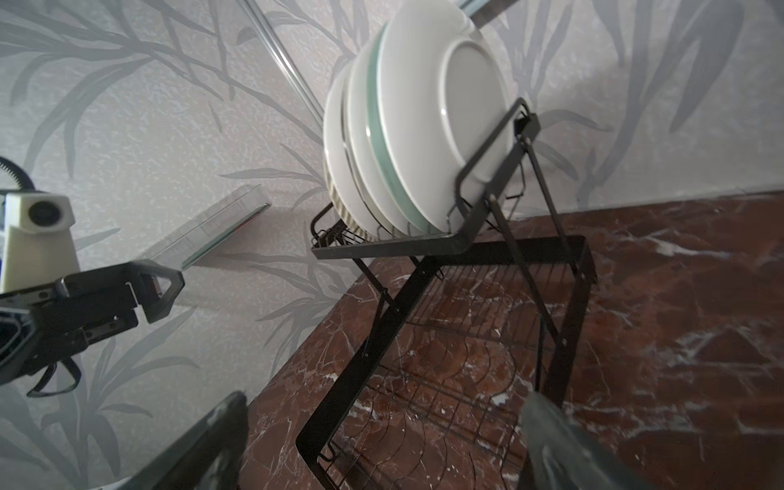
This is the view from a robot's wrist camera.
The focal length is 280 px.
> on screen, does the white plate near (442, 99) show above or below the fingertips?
above
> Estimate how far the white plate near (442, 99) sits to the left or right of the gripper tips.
43 mm to the right
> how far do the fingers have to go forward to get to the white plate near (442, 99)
approx. 170 mm
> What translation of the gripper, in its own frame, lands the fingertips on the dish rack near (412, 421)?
41 mm to the right, then 302 mm down, then 190 mm forward
